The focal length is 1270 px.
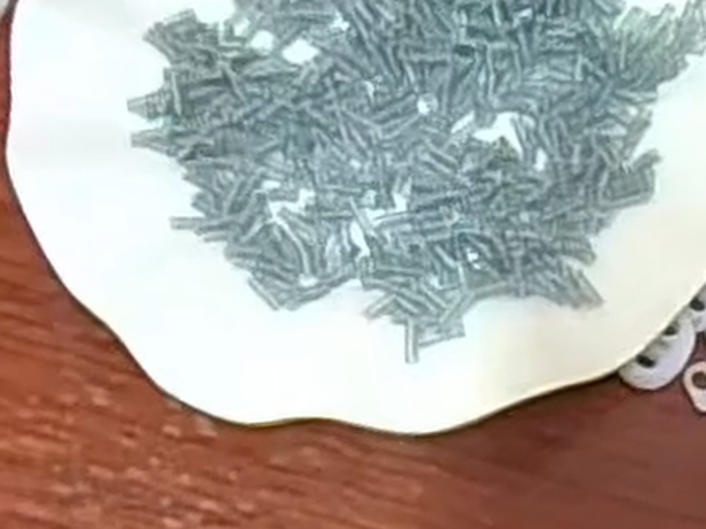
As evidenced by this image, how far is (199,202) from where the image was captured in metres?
0.32

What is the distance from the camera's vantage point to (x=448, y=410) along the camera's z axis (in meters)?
0.29

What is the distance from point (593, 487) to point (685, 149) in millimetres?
88

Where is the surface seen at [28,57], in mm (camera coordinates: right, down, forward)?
(-83, -53, 332)

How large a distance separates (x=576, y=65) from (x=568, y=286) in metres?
0.07

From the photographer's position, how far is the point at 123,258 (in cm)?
31.1

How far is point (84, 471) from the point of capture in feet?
1.00

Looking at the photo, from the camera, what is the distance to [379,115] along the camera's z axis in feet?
1.10

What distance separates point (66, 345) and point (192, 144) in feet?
0.20

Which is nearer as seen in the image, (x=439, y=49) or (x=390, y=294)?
(x=390, y=294)

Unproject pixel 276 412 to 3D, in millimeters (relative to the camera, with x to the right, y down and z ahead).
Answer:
(-17, 33, 287)

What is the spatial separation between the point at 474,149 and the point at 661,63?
0.05m

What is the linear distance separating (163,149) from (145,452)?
78 millimetres

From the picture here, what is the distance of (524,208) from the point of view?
12.47 inches

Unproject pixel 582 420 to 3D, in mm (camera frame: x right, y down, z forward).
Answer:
(55, 37, 301)

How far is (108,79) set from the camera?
335mm

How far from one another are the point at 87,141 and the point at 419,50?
90 mm

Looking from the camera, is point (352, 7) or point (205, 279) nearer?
point (205, 279)

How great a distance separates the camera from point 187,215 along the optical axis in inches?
12.67

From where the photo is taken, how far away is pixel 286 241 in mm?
320

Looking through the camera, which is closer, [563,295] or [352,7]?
[563,295]
